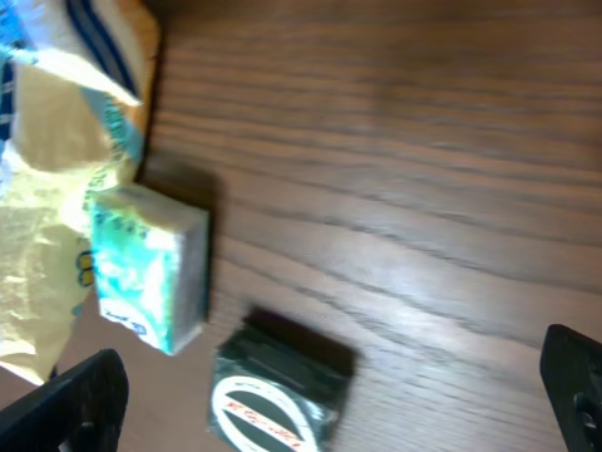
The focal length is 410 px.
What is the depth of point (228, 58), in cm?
16.3
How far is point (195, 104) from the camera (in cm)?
17.7
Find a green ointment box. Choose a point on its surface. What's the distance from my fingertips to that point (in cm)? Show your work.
Where the fingertips would meet: at (320, 373), depth ≈ 9.5 cm
Green ointment box: at (147, 227), depth ≈ 17.2 cm
Ahead = object depth − fingertip depth = 17.2 − 9.5 = 7.7 cm
Right of the fingertips ≈ -7.3 cm
Down from the fingertips ≈ -3.3 cm
Straight-line distance = √(ahead² + right² + down²) = √(7.7² + (-7.3)² + (-3.3)²) = 11.1 cm
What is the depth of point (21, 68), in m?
0.125
